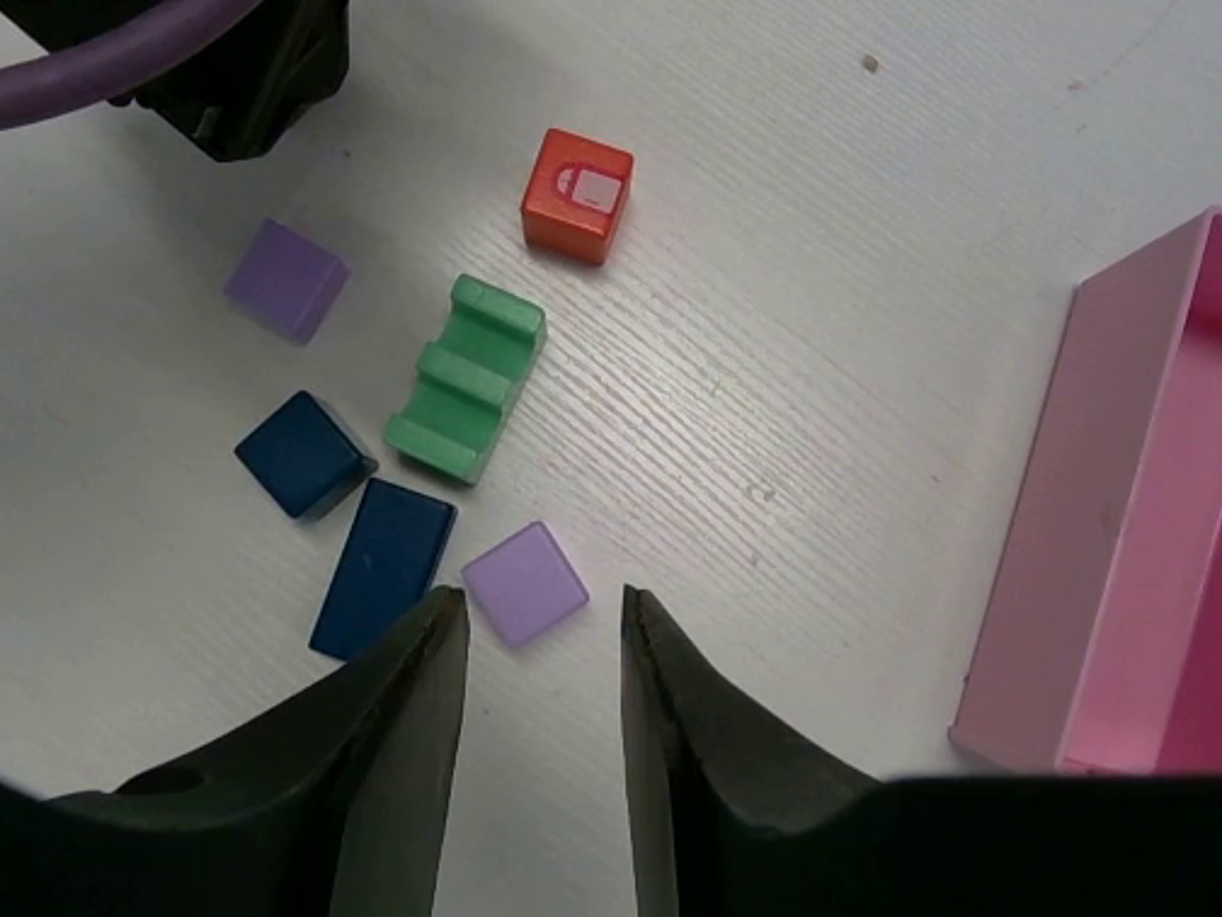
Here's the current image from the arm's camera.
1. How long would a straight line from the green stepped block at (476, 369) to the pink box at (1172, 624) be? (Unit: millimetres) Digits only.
251
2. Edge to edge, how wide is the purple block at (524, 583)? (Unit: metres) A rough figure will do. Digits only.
0.03
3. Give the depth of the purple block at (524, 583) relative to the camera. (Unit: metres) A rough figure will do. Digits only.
0.29
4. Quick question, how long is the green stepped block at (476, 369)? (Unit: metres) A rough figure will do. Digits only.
0.06
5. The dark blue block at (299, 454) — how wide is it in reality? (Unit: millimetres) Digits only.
34
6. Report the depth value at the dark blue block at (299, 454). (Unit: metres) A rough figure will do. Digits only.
0.30
